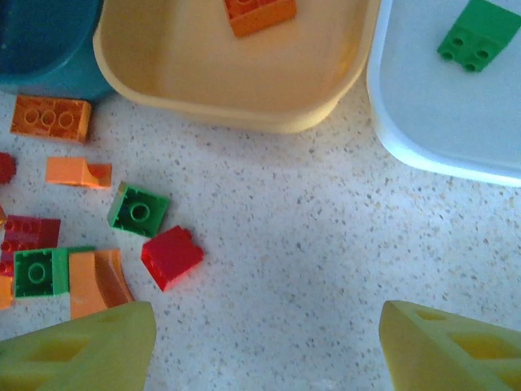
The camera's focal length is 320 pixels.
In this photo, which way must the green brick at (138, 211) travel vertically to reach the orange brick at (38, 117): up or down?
up
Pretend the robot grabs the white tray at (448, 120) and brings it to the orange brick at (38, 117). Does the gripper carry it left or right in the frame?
left
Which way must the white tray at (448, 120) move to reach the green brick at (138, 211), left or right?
left
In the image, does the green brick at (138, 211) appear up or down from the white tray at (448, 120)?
down
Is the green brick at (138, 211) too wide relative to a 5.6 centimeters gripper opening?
no
